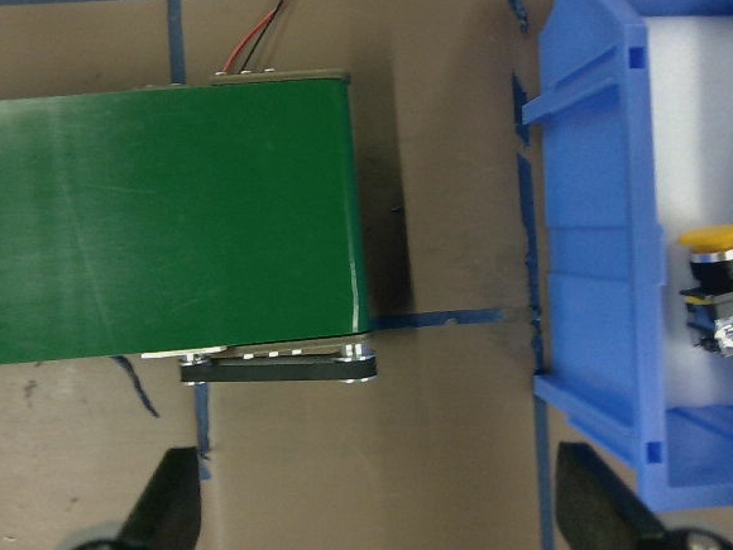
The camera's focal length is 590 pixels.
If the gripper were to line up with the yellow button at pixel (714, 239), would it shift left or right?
right

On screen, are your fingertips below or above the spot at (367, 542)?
above

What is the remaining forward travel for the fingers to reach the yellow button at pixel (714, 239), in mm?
209 mm

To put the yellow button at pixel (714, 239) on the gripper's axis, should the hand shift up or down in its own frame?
up

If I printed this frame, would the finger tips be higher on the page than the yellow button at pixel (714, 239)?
no

